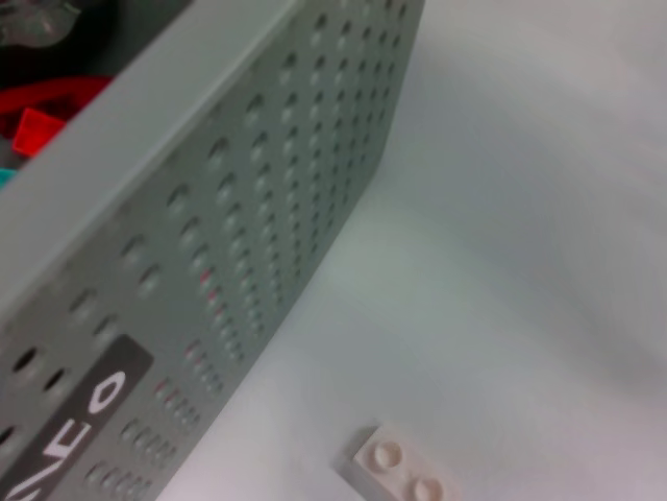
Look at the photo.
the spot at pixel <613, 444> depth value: 0.211 meters
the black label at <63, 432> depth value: 0.104 meters
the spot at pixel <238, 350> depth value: 0.178 meters
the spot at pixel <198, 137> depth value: 0.090 meters
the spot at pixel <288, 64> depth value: 0.107 meters
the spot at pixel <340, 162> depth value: 0.175 meters
